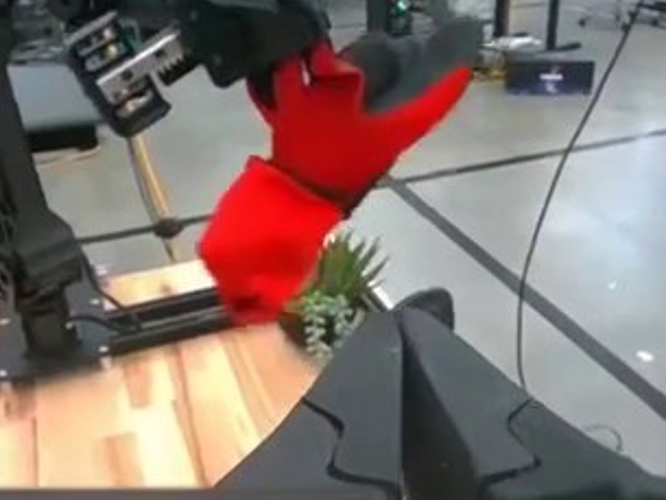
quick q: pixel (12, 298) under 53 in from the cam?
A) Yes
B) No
A
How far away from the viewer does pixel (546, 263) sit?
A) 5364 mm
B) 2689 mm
B
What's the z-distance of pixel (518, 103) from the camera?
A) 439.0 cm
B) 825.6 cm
A
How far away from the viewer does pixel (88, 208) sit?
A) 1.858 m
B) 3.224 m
B
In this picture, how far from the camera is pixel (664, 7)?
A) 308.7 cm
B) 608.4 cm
B
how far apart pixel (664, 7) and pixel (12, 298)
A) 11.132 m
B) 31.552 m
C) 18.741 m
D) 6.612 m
D
